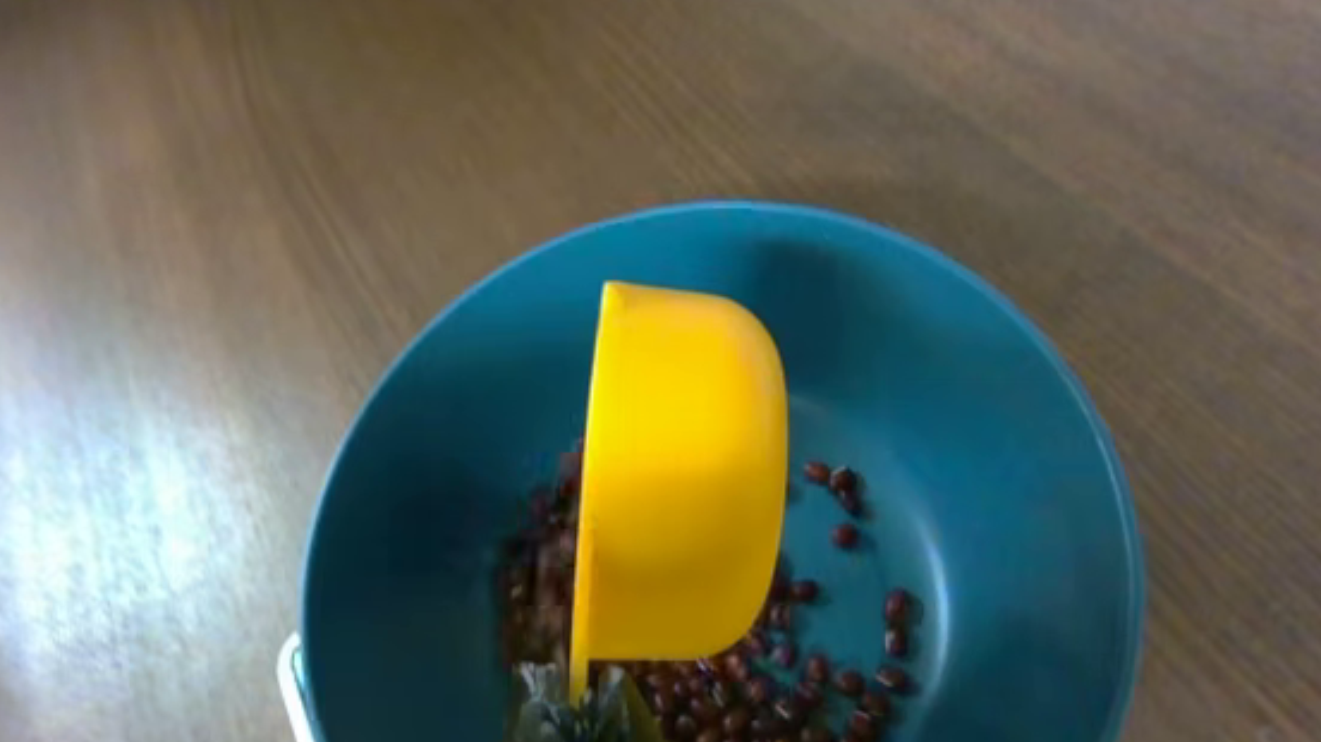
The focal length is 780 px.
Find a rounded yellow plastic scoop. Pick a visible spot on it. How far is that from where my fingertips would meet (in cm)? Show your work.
Where the fingertips would meet: pixel (590, 707), depth ≈ 9.5 cm
Rounded yellow plastic scoop: pixel (685, 444), depth ≈ 10.4 cm
Ahead = object depth - fingertip depth = 10.4 - 9.5 = 0.9 cm
Right of the fingertips ≈ 1.3 cm
Down from the fingertips ≈ -3.2 cm
Distance = √(ahead² + right² + down²) = √(0.9² + 1.3² + (-3.2)²) = 3.6 cm
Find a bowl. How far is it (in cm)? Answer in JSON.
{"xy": [941, 400], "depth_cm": 18.6}
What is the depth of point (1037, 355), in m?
0.155
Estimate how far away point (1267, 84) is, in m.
0.291
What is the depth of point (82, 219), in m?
0.457
